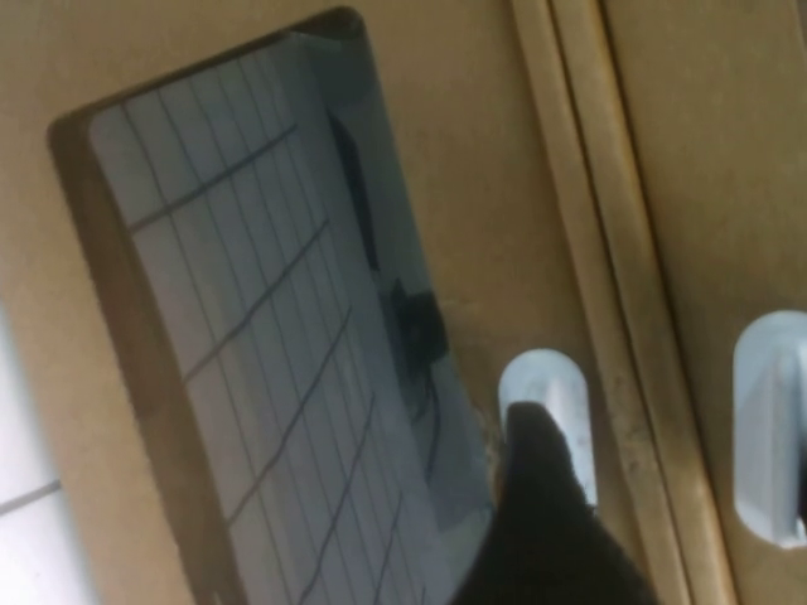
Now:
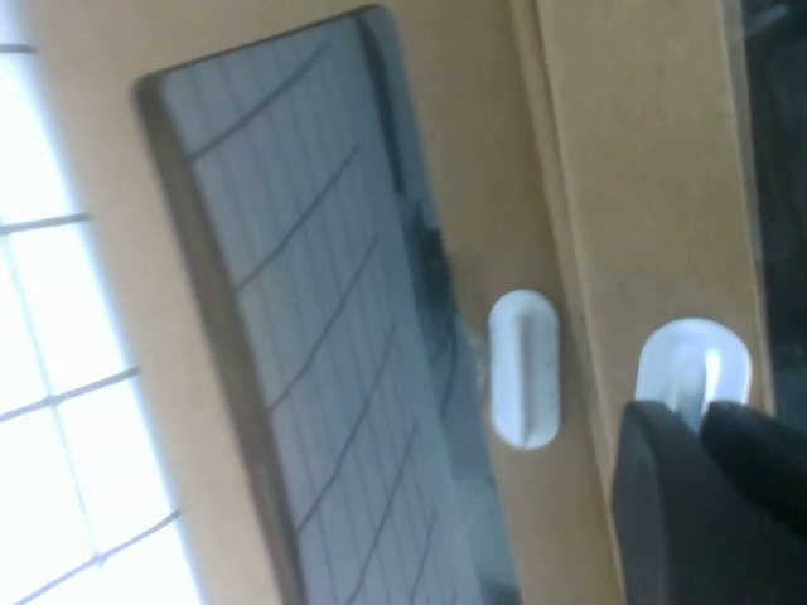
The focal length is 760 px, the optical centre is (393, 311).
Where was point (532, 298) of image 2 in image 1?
[554, 357]
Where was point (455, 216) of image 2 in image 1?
[448, 261]
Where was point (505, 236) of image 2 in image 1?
[512, 282]
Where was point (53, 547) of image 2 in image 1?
out of view
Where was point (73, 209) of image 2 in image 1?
out of view
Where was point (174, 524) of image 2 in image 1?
out of view
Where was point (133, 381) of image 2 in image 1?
[59, 495]
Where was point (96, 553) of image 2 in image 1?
out of view
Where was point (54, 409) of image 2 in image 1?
out of view
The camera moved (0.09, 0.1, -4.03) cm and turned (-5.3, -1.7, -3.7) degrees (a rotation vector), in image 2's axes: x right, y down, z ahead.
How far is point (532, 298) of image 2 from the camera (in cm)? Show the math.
Match in image 1: (554, 357)
Lens distortion: small
Without the rotation = (554, 357) rotated by (5.3, 1.7, 3.7) degrees = (576, 298)
Shift in x = 576 − 532 = 44 px
Pixels from centre = 576 − 393 = 183 px
Depth = (focal length × move right − pixels from centre × move ahead) ÷ shift = (760 × 0.09 − 183 × (-4.03)) ÷ 44 = (68.4 − (-737.49)) ÷ 44 = 805.89 ÷ 44 = 18.3 cm
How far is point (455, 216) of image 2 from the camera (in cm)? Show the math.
Match in image 1: (448, 261)
Lens distortion: small
Without the rotation = (448, 261) rotated by (5.3, 1.7, 3.7) degrees = (477, 194)
Shift in x = 477 − 455 = 22 px
Pixels from centre = 477 − 393 = 84 px
Depth = (focal length × move right − pixels from centre × move ahead) ÷ shift = (760 × 0.09 − 84 × (-4.03)) ÷ 22 = (68.4 − (-338.52)) ÷ 22 = 406.92 ÷ 22 = 18.5 cm
